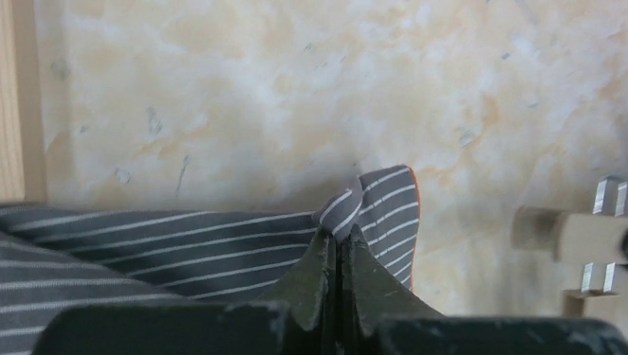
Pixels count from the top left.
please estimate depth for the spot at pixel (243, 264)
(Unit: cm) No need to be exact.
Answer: 16 centimeters.
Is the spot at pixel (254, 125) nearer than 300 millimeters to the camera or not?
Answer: Yes.
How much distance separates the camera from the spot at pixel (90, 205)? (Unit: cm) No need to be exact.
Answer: 16 centimeters.
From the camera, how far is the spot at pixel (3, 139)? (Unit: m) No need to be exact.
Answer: 0.13 meters.
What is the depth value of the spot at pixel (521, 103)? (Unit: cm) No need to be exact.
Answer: 24 centimeters.
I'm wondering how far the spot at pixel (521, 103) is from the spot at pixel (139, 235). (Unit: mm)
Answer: 214 millimeters.
